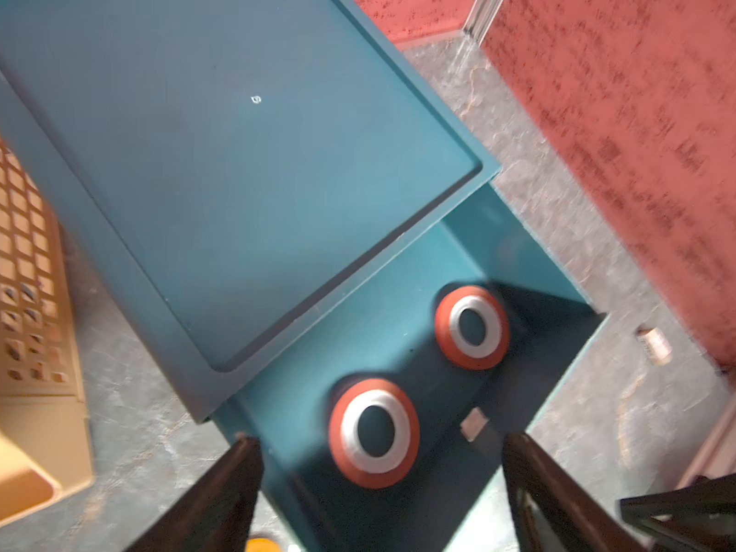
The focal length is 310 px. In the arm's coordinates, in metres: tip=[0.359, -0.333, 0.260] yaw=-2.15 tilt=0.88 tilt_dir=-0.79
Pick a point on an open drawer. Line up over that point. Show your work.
Open drawer: pixel (542, 267)
Spot straight below the gripper: (342, 429)
Gap right in the image ≈ 0.114 m
Gap up in the image ≈ 0.085 m
Image right, in the arm's axes = (cos(yaw), sin(yaw)) = (cos(-2.15), sin(-2.15)) = (-0.547, -0.837)
Image up, in the arm's axes = (-sin(yaw), cos(yaw)) = (0.837, -0.547)
Move = gap right * image right + gap up * image up = 0.114 * (-0.547, -0.837) + 0.085 * (0.837, -0.547) = (0.009, -0.142) m
Target = tip + move = (0.359, -0.333) + (0.009, -0.142) = (0.368, -0.475) m
Distance to move = sqrt(0.009^2 + (-0.142)^2) = 0.142 m
Lined up to begin with (within 0.02 m)? 0.142 >= 0.02, so no
